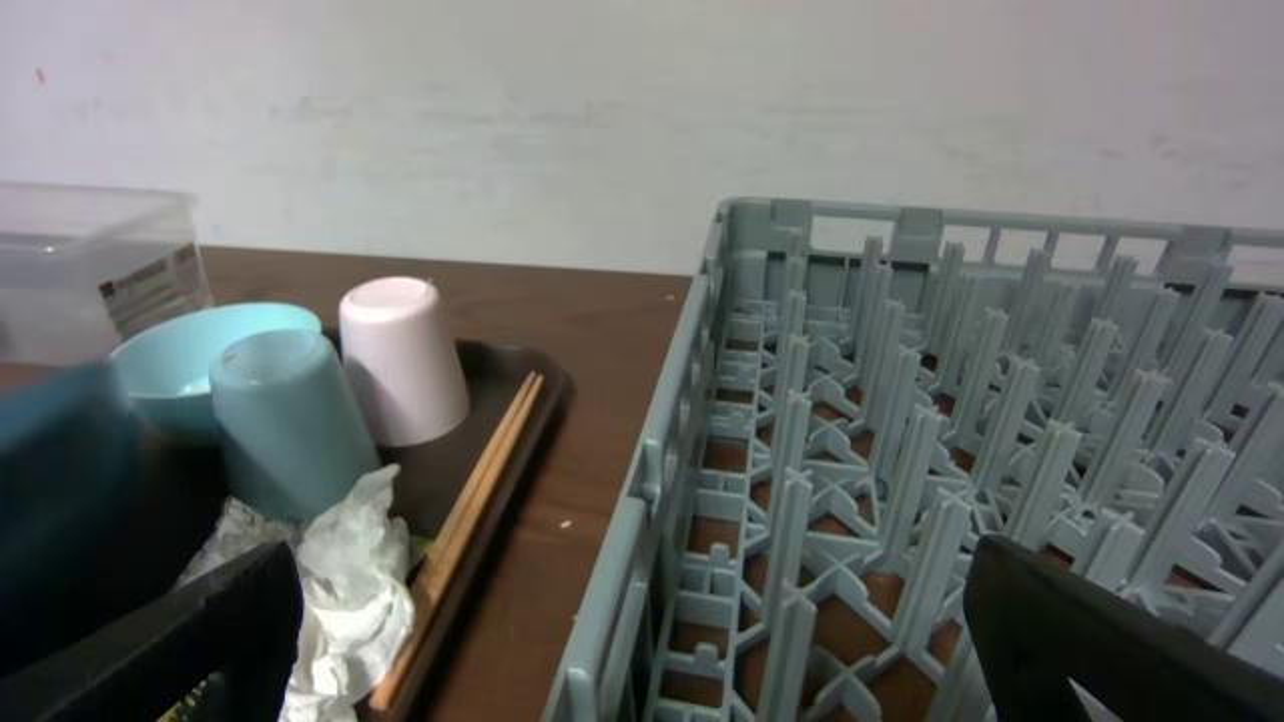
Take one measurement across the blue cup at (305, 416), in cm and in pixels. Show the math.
Physical size ~ 6.8 cm
Endpoints: (223, 450), (353, 398)
Apparent size = sqrt((353 - 223)**2 + (450 - 398)**2) = 140 px
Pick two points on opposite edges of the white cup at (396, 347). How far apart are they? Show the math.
Physical size ~ 10.0 cm
Endpoints: (378, 279), (423, 441)
Apparent size = sqrt((423 - 378)**2 + (441 - 279)**2) = 168 px
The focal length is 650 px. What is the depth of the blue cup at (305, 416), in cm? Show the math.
Distance = focal length * physical size / apparent size = 650 * 6.8 / 140 = 31.6 cm
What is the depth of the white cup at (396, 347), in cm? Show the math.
Distance = focal length * physical size / apparent size = 650 * 10.0 / 168 = 38.7 cm
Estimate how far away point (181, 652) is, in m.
0.070
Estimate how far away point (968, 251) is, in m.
0.543
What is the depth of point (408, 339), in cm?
35.8
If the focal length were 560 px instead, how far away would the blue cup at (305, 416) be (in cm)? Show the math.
Distance = focal length * physical size / apparent size = 560 * 6.8 / 140 = 27.2 cm
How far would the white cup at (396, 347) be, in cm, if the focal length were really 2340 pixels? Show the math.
Distance = focal length * physical size / apparent size = 2340 * 10.0 / 168 = 139.3 cm
